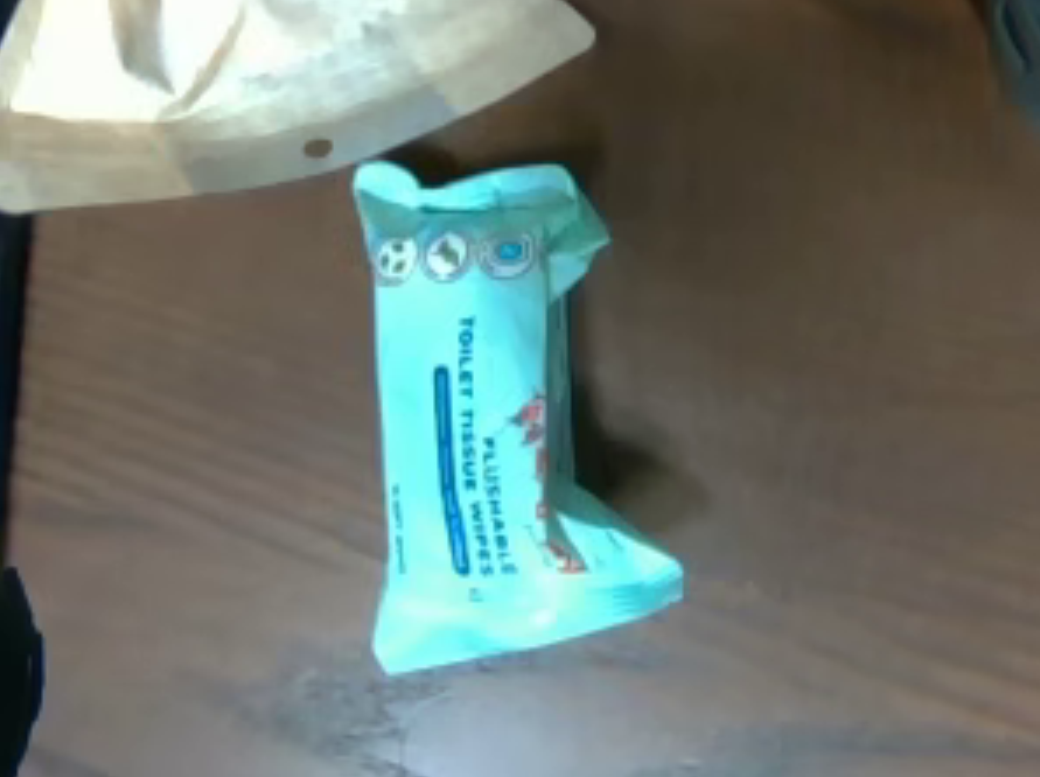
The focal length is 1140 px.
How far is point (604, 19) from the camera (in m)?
0.330
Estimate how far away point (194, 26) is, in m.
0.296
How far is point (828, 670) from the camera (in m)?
0.297
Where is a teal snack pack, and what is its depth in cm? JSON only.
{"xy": [523, 568], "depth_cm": 26.0}
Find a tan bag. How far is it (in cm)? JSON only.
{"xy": [288, 5], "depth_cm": 30.3}
